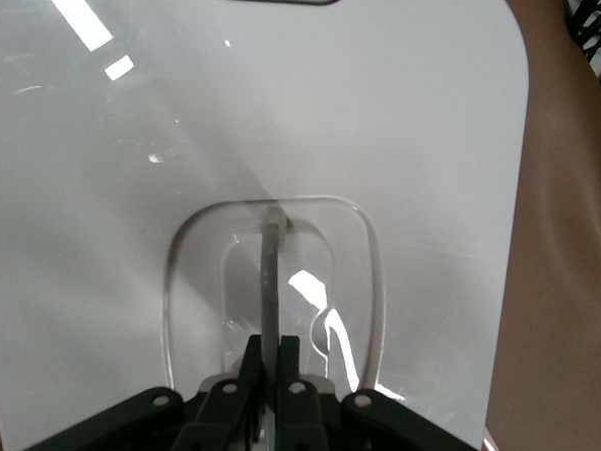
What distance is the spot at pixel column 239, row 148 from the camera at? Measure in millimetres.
157
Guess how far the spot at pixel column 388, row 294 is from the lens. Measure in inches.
7.4
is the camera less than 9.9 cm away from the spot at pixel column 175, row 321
nope
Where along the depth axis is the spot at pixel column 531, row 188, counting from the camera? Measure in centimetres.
53.4
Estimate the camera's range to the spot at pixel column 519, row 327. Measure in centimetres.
60.5
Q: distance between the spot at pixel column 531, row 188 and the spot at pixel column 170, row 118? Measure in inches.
20.9
